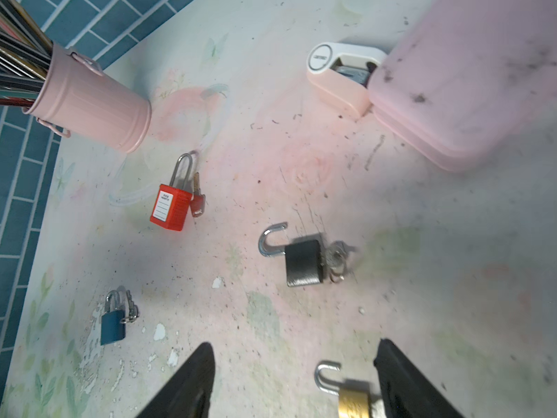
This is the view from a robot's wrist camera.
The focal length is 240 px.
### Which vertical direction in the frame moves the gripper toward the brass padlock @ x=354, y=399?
down

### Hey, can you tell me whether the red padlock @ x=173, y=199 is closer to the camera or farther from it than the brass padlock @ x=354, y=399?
farther

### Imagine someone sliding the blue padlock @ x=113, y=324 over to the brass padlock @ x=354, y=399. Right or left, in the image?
right

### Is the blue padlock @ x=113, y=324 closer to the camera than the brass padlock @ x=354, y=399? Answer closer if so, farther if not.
farther

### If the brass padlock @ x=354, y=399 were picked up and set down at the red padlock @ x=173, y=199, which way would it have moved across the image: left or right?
left

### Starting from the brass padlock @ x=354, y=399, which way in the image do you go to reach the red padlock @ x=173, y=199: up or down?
up

